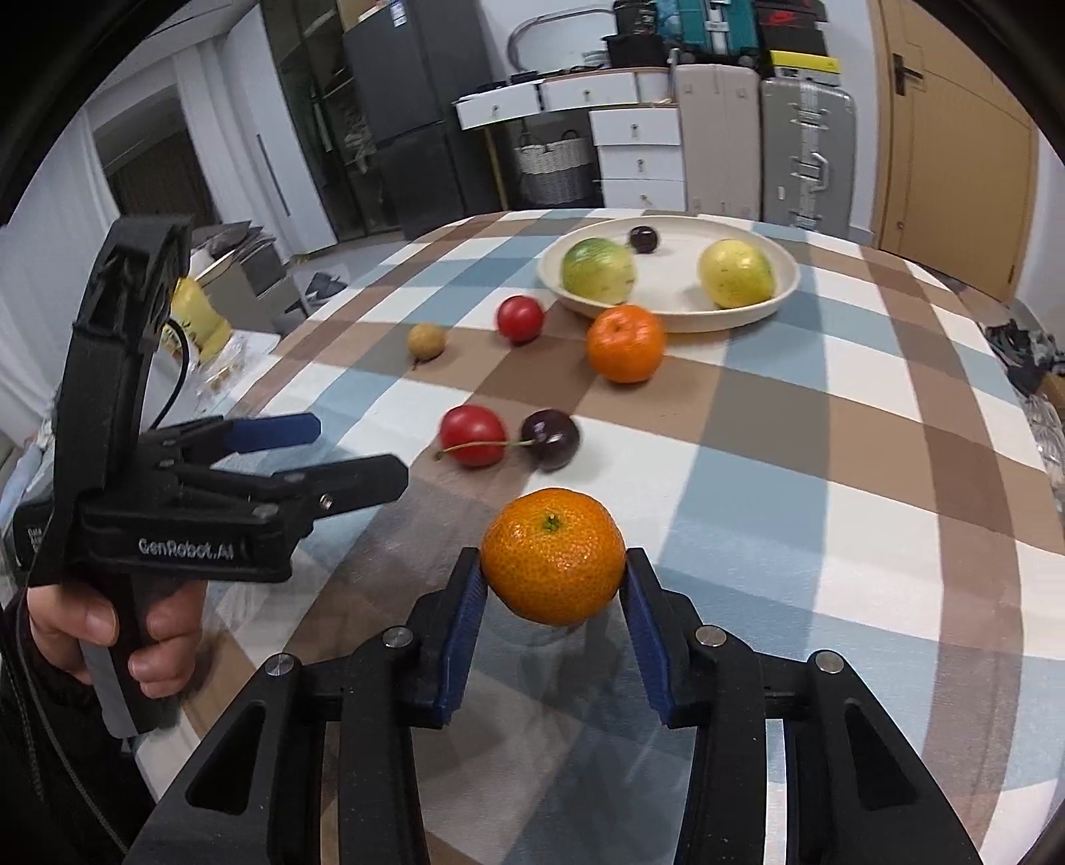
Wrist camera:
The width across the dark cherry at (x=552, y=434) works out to 2.2 centimeters.
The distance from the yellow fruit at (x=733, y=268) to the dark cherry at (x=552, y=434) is 15.9 centimeters.
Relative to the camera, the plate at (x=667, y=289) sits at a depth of 27.5 centimeters.
